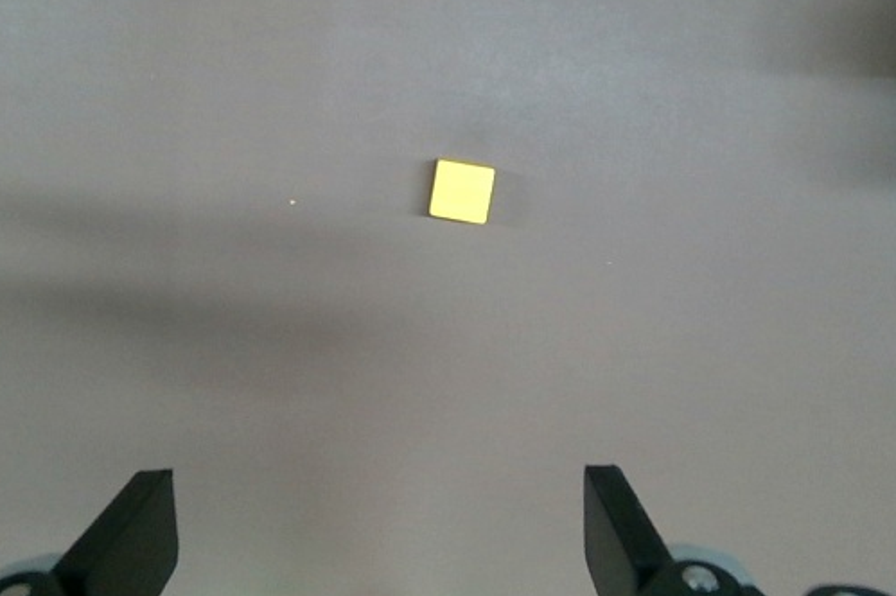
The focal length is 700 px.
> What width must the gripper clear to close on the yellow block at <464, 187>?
I'd say 2.0 inches.
